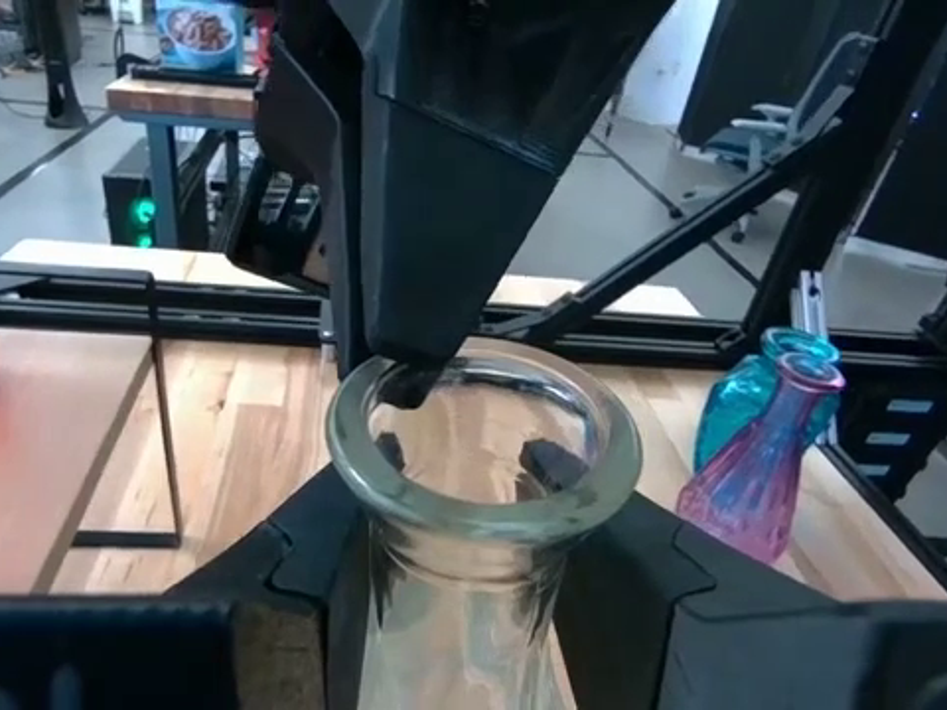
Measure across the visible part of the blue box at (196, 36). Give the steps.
True size ≈ 20.5 cm
Edges: (160, 36), (243, 36)
Size in the image = 243 - 160 = 83 px
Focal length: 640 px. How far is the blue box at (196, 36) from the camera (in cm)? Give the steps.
Depth = focal length × true size / size in the image = 640 × 20.5 / 83 = 158.1 cm
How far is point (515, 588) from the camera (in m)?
0.077
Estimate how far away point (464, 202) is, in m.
0.090
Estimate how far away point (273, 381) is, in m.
0.535
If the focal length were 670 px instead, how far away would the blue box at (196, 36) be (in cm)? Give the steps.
Depth = focal length × true size / size in the image = 670 × 20.5 / 83 = 165.5 cm
